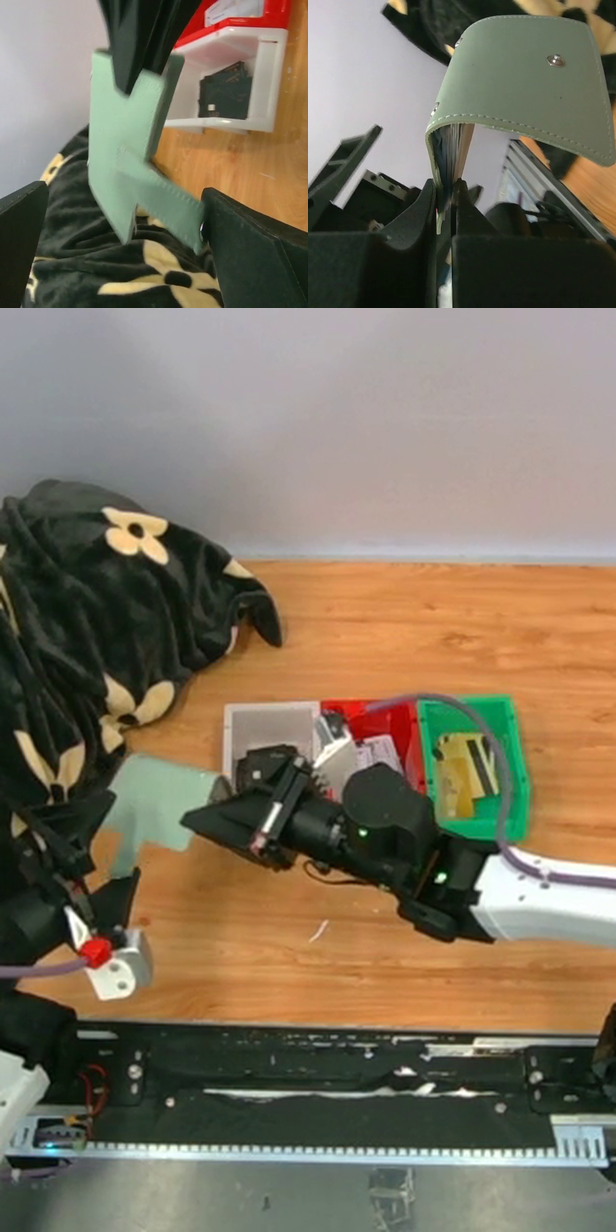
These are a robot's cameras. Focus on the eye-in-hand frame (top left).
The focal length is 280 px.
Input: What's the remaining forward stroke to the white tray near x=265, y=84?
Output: 19.1 centimetres.
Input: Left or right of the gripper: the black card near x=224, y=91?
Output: Right.
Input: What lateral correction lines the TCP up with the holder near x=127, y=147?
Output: Right 0.4 centimetres.
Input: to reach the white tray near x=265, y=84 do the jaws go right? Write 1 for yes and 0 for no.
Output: 1
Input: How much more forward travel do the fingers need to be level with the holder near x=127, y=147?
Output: 2.7 centimetres.
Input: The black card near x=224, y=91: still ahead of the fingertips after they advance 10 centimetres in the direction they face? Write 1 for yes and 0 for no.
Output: 1
